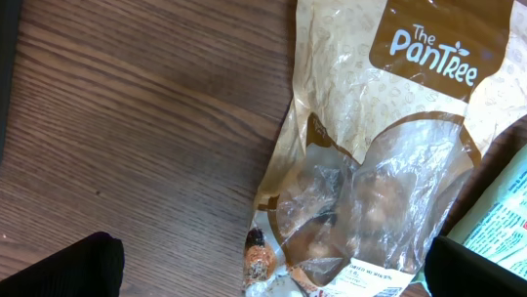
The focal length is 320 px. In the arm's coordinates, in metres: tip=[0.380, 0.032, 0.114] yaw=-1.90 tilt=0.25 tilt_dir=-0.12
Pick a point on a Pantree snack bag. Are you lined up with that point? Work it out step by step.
Pantree snack bag: at (428, 55)
Spot straight below the gripper: (276, 153)
Gap right in the picture ~ 0.076 m
Gap up in the picture ~ 0.062 m
Picture right, in the arm's axes = (cos(yaw), sin(yaw)) = (cos(-1.90), sin(-1.90)) = (-0.323, -0.946)
Picture up, in the arm's axes = (-sin(yaw), cos(yaw)) = (0.946, -0.323)
Move = gap right * picture right + gap up * picture up = 0.076 * (-0.323, -0.946) + 0.062 * (0.946, -0.323) = (0.034, -0.092) m
Target = tip + move = (0.380, 0.032) + (0.034, -0.092) = (0.414, -0.060) m
Distance to move = sqrt(0.034**2 + (-0.092)**2) = 0.098 m
Lined up (within 0.02 m)? 0.098 >= 0.02, so no
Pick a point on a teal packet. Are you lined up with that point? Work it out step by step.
Teal packet: at (517, 228)
Spot straight below the gripper: (276, 153)
Gap right in the picture ~ 0.144 m
Gap up in the picture ~ -0.036 m
Picture right, in the arm's axes = (cos(yaw), sin(yaw)) = (cos(-1.90), sin(-1.90)) = (-0.323, -0.946)
Picture up, in the arm's axes = (-sin(yaw), cos(yaw)) = (0.946, -0.323)
Move = gap right * picture right + gap up * picture up = 0.144 * (-0.323, -0.946) + (-0.036) * (0.946, -0.323) = (-0.081, -0.125) m
Target = tip + move = (0.380, 0.032) + (-0.081, -0.125) = (0.299, -0.093) m
Distance to move = sqrt((-0.081)**2 + (-0.125)**2) = 0.149 m
Lined up (within 0.02 m)? 0.149 >= 0.02, so no
